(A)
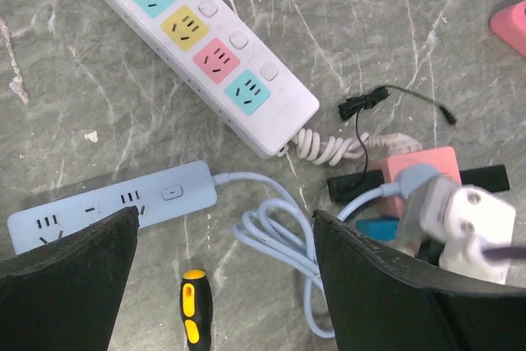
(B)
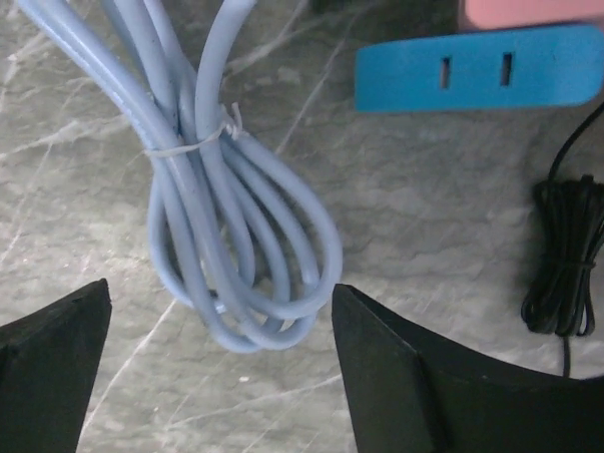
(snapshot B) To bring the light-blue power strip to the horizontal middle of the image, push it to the left.
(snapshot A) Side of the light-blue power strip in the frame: left.
